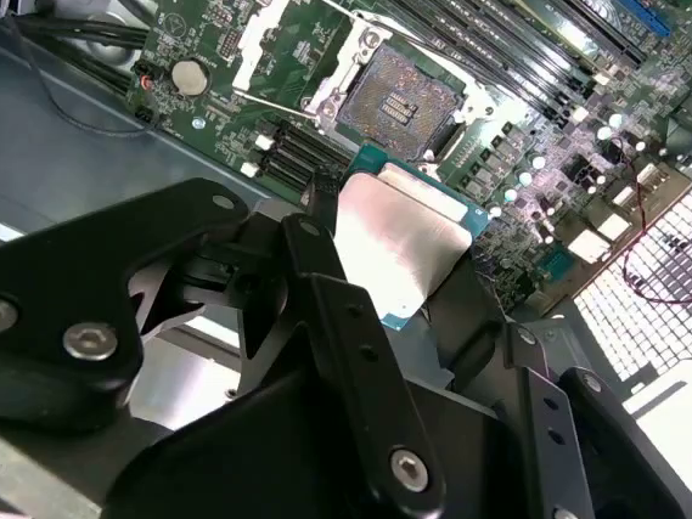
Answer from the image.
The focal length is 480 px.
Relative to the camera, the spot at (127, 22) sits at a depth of 28.8 centimetres.
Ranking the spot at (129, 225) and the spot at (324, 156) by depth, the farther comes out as the spot at (324, 156).
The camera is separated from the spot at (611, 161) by 30.1 centimetres.
